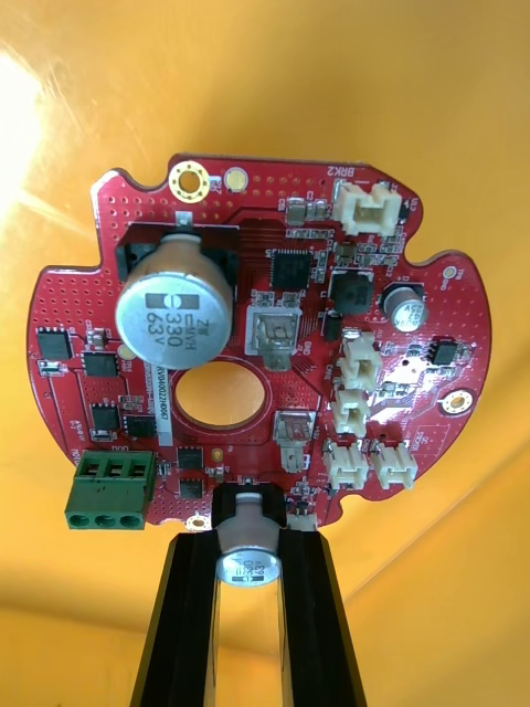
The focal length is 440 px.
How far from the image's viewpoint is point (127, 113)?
9.1cm

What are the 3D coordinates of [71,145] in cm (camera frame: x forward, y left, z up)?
(9.2, 3.9, 4.2)

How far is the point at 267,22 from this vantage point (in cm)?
8.7

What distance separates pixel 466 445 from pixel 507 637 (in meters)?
0.07

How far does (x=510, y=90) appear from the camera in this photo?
101 mm

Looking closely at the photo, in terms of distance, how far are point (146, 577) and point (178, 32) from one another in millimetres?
178

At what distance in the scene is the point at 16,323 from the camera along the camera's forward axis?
4.31 inches

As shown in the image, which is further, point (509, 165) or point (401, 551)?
point (401, 551)

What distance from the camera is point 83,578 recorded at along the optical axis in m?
0.17

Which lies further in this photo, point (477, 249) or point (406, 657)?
point (406, 657)

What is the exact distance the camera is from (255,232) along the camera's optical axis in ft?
0.26

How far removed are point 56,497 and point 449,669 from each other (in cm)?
15.9

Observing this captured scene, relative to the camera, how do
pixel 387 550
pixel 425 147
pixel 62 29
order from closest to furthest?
pixel 62 29, pixel 425 147, pixel 387 550

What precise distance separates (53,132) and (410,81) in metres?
0.08

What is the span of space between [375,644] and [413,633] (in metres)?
0.02

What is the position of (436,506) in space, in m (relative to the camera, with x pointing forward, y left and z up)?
(0.179, -0.076, -0.068)

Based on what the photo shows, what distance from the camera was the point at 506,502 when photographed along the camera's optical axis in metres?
0.17

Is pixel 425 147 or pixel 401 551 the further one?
pixel 401 551

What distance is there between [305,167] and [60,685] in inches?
7.84

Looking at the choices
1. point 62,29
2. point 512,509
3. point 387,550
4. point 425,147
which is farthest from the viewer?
point 387,550

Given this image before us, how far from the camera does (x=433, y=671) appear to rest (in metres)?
0.17

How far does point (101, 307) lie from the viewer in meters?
0.09

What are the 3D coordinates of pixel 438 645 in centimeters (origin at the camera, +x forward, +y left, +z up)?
(16.9, -7.3, -11.9)
